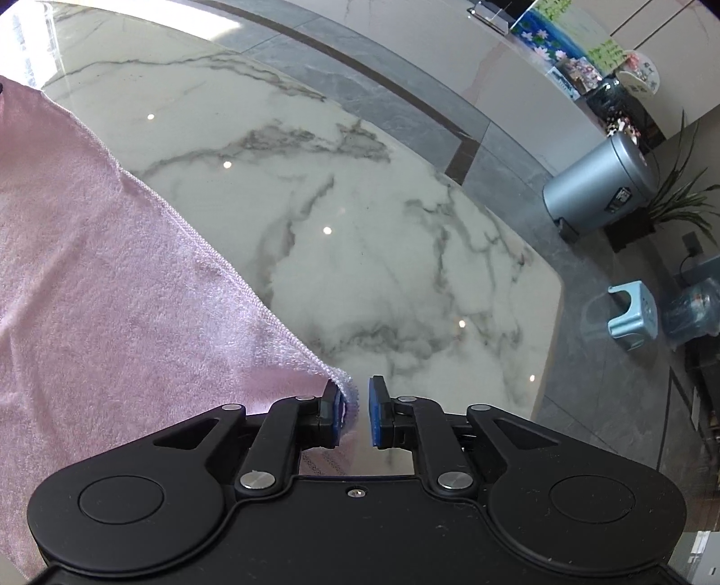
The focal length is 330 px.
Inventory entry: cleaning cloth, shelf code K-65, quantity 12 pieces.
> In this picture, how far from the camera is the marble table seen at (x=405, y=248)? I need it in centimeters.
26.1
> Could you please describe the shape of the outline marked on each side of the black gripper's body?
Round, like a circle
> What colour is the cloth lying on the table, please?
Light pink
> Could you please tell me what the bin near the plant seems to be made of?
The bin seems to be made of metal.
> Tell me how far into the scene the spot at pixel (x=467, y=431) sits, measured from the camera. I need it in centimeters.
8.4
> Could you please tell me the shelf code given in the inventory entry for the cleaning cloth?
The shelf code is K-65.
